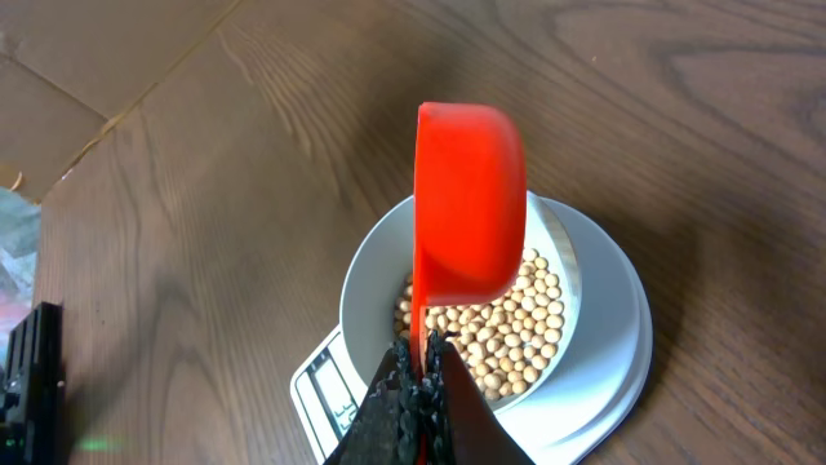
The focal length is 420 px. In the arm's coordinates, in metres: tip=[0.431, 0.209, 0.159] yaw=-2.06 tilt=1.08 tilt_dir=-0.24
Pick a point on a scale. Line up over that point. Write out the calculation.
Scale: at (560, 421)
Where the gripper would land: (528, 449)
Gap right in the image ~ 0.017 m
Gap up in the image ~ 0.010 m
Image right, in the arm's axes = (cos(yaw), sin(yaw)) = (cos(-2.06), sin(-2.06)) = (-0.470, -0.883)
Image up, in the arm's axes = (-sin(yaw), cos(yaw)) = (0.883, -0.470)
Move = gap right * image right + gap up * image up = 0.017 * (-0.470, -0.883) + 0.010 * (0.883, -0.470) = (0.001, -0.020) m
Target = tip + move = (0.431, 0.209) + (0.001, -0.020) = (0.432, 0.189) m
Distance to move = sqrt(0.001**2 + (-0.020)**2) = 0.02002 m
Lined up before moving (within 0.02 m)? 0.02002 >= 0.02, so no
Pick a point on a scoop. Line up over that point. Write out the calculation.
Scoop: at (469, 181)
Where the gripper would land: (528, 449)
Gap right in the image ~ 0.022 m (measured parallel to the ground, though from here the point appears left of the landing spot)
Gap up in the image ~ 0.042 m
Image right, in the arm's axes = (cos(yaw), sin(yaw)) = (cos(-2.06), sin(-2.06)) = (-0.470, -0.883)
Image up, in the arm's axes = (-sin(yaw), cos(yaw)) = (0.883, -0.470)
Move = gap right * image right + gap up * image up = 0.022 * (-0.470, -0.883) + 0.042 * (0.883, -0.470) = (0.027, -0.039) m
Target = tip + move = (0.431, 0.209) + (0.027, -0.039) = (0.458, 0.170) m
Distance to move = sqrt(0.027**2 + (-0.039)**2) = 0.047 m
Lined up before moving (within 0.02 m)? 0.047 >= 0.02, so no
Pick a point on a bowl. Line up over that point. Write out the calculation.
Bowl: at (382, 260)
Where the gripper would land: (528, 449)
Gap right in the image ~ -0.060 m
Gap up in the image ~ 0.095 m
Image right, in the arm's axes = (cos(yaw), sin(yaw)) = (cos(-2.06), sin(-2.06)) = (-0.470, -0.883)
Image up, in the arm's axes = (-sin(yaw), cos(yaw)) = (0.883, -0.470)
Move = gap right * image right + gap up * image up = -0.060 * (-0.470, -0.883) + 0.095 * (0.883, -0.470) = (0.112, 0.008) m
Target = tip + move = (0.431, 0.209) + (0.112, 0.008) = (0.543, 0.217) m
Distance to move = sqrt(0.112**2 + 0.008**2) = 0.112 m
Lined up before moving (within 0.02 m)? 0.112 >= 0.02, so no
